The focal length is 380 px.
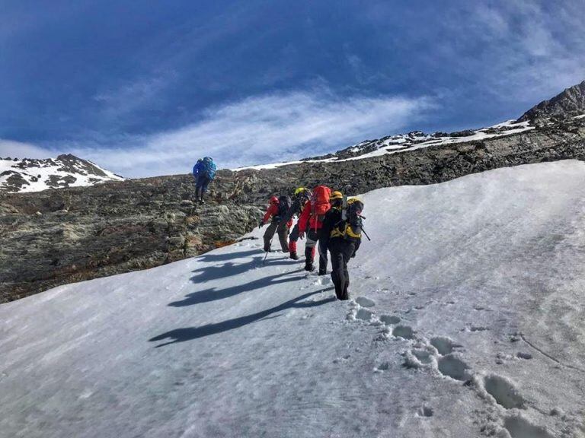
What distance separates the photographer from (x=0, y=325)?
10805 millimetres

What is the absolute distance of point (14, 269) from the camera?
14859mm

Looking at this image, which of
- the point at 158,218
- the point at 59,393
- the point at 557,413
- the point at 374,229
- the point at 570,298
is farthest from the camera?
the point at 158,218

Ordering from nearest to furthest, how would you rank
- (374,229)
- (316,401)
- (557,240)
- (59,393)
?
1. (316,401)
2. (59,393)
3. (557,240)
4. (374,229)

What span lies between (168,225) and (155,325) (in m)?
9.84

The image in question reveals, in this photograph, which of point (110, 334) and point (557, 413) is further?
point (110, 334)

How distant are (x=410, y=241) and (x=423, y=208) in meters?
3.70

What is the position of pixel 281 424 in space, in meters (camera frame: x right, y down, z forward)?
(-0.12, 2.17, 4.03)

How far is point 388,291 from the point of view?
784 cm

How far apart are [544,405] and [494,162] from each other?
1839 centimetres

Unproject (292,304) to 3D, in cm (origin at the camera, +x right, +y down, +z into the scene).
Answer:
(1, 182, 811)

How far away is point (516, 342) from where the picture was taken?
471cm

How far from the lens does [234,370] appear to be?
19.0 ft

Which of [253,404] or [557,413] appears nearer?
[557,413]

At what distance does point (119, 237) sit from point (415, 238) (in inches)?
508

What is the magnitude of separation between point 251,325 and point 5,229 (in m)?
17.6

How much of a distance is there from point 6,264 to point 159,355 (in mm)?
11997

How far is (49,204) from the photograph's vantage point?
25078mm

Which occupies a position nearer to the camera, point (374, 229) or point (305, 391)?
point (305, 391)

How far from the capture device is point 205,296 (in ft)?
33.2

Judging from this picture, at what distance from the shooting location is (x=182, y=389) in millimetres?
5590

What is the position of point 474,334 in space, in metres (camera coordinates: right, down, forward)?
(2.42, 1.54, 5.08)

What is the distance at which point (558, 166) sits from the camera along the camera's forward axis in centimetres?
1584
